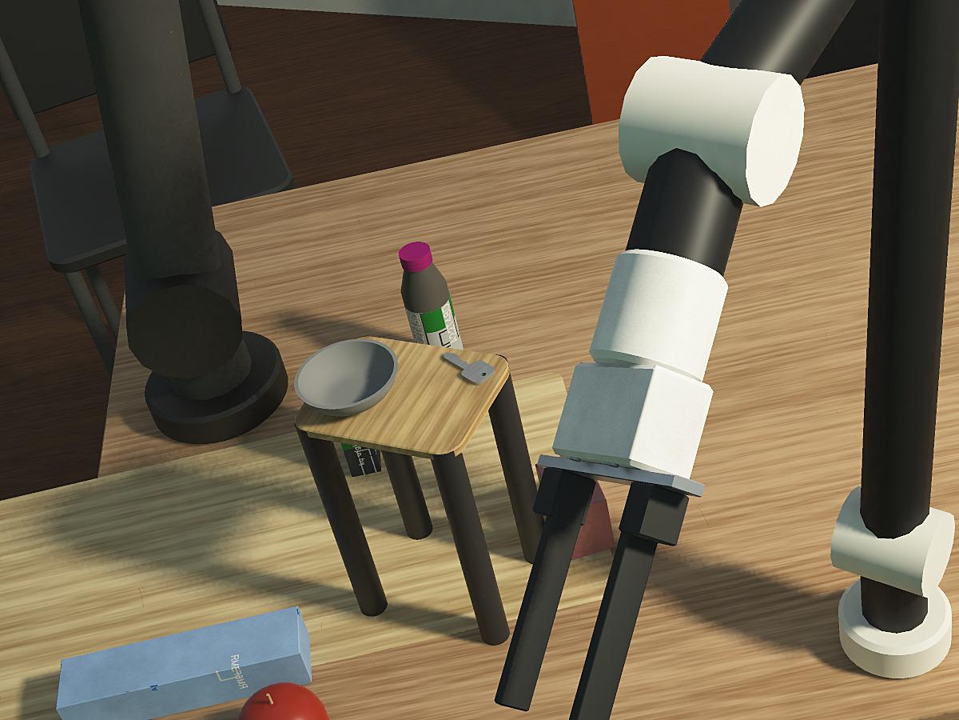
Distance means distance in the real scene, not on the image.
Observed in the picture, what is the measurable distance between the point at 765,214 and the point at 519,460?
1.749ft

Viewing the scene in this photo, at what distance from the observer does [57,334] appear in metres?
3.227

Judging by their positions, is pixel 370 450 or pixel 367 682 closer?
pixel 367 682

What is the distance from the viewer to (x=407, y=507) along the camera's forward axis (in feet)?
4.309

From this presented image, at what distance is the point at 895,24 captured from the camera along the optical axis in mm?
875

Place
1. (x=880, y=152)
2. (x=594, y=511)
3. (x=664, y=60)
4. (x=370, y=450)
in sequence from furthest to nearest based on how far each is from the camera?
(x=370, y=450) → (x=594, y=511) → (x=880, y=152) → (x=664, y=60)

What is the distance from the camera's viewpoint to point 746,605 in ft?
3.989

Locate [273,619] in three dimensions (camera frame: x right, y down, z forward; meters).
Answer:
(-0.168, 0.211, 1.245)

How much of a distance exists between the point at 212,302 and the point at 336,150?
2237mm

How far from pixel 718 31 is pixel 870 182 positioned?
4.763ft

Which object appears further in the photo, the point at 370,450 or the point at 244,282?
the point at 244,282

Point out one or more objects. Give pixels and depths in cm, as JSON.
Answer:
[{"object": "key", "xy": [472, 370], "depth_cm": 115.7}, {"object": "bottle", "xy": [427, 298], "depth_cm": 144.0}]

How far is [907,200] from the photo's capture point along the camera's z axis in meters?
0.927

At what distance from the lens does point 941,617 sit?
1128 mm

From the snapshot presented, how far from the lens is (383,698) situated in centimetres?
121.2

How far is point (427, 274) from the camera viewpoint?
56.45 inches

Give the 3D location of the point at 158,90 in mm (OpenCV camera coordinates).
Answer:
(-271, -228, 1289)

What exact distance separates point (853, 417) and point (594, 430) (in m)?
0.701
